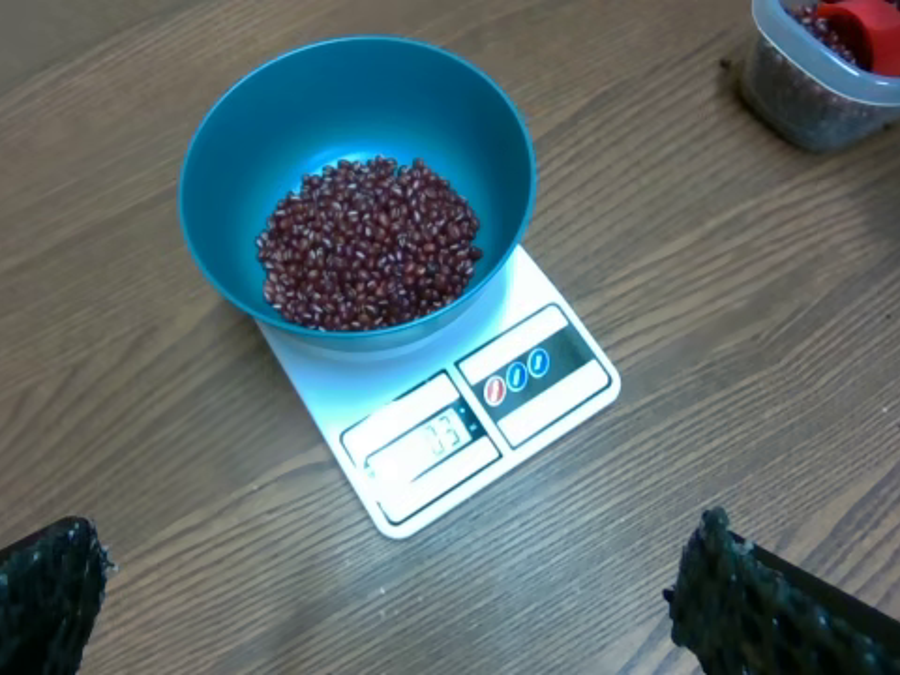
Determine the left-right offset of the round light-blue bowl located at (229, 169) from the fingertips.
From here, 90 millimetres left.

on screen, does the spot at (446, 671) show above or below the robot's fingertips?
In the frame, the spot at (446, 671) is below the robot's fingertips.

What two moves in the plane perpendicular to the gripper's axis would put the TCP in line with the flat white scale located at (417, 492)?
It's 9 millimetres right and 136 millimetres down in the gripper's frame.

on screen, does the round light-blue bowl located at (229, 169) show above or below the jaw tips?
The round light-blue bowl located at (229, 169) appears above the jaw tips in the photo.

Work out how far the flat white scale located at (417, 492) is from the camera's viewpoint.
Maybe 313 millimetres.

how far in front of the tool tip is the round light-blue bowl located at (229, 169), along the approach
Looks like 256 millimetres.

